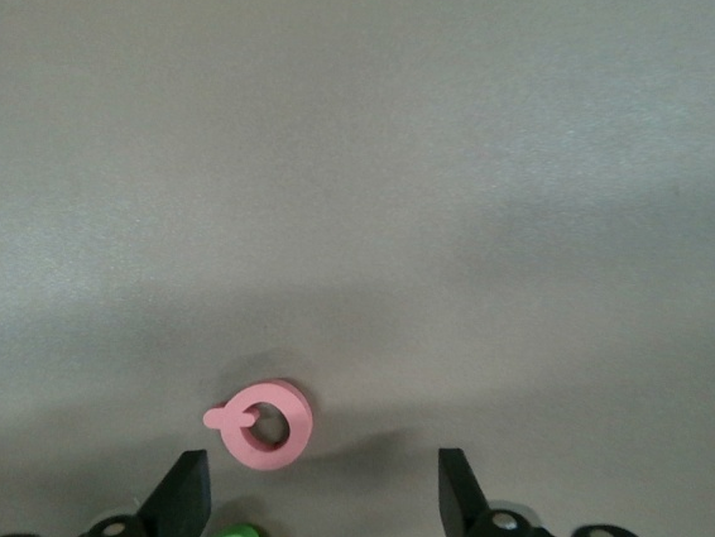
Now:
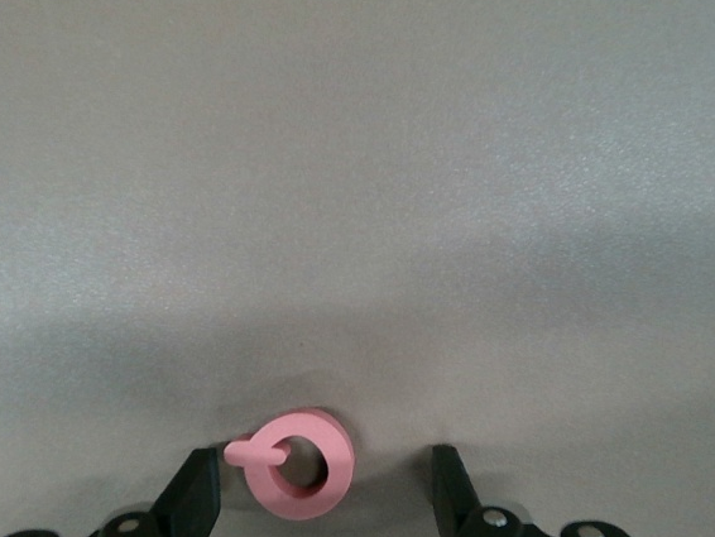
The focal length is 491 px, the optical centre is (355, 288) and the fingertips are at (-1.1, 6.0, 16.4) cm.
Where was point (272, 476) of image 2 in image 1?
[244, 436]
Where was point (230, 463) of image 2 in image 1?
[209, 426]
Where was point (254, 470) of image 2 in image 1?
[229, 431]
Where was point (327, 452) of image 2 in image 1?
[288, 415]
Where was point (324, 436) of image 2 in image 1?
[286, 402]
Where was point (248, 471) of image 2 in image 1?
[224, 433]
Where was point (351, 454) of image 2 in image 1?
[309, 416]
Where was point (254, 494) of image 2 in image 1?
[230, 451]
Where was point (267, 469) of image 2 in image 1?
[239, 430]
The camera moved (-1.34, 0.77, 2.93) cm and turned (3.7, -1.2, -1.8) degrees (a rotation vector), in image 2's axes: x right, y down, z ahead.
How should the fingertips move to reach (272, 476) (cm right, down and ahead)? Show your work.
Same point in image 1: (244, 436)
Lens distortion: small
Without the rotation = (244, 436) rotated by (-3.7, 1.2, 1.8) degrees = (247, 467)
Parallax in x = 247 - 272 = -25 px
Pixels from centre = 247 - 355 = -108 px
Depth = (focal length × move right - pixels from centre × move ahead) / parallax = (491 × (-1.34) - (-108) × 2.93) / (-25) = (-657.94 - (-316.44)) / (-25) = -341.5 / (-25) = 13.7 cm
Right of the camera = (x - centre x) × depth / focal length = (272 - 355) × 13.7 / 491 = -2.3 cm
Down from the camera = (y - centre y) × depth / focal length = (476 - 288) × 13.7 / 491 = 5.2 cm
From the fingertips = (right, down, depth) - fingertips = (-2.3, 5.2, 13.7) - (-1.1, 6.0, 16.4) = (-1.2, -0.8, -2.7) cm
Is that point where the fingertips would close? maybe
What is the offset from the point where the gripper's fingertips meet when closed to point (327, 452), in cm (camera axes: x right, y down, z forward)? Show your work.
Same point in image 1: (288, 415)
Lens distortion: small
Without the rotation = (288, 415) rotated by (-3.7, 1.2, 1.8) degrees = (293, 447)
Parallax in x = 293 - 327 = -34 px
Pixels from centre = 293 - 355 = -62 px
Depth = (focal length × move right - pixels from centre × move ahead) / parallax = (491 × (-1.34) - (-62) × 2.93) / (-34) = (-657.94 - (-181.66)) / (-34) = -476.28 / (-34) = 14.0 cm
Right of the camera = (x - centre x) × depth / focal length = (327 - 355) × 14.0 / 491 = -0.8 cm
Down from the camera = (y - centre y) × depth / focal length = (452 - 288) × 14.0 / 491 = 4.7 cm
From the fingertips = (right, down, depth) - fingertips = (-0.8, 4.7, 14.0) - (-1.1, 6.0, 16.4) = (0.3, -1.3, -2.4) cm
Is that point where the fingertips would close? maybe
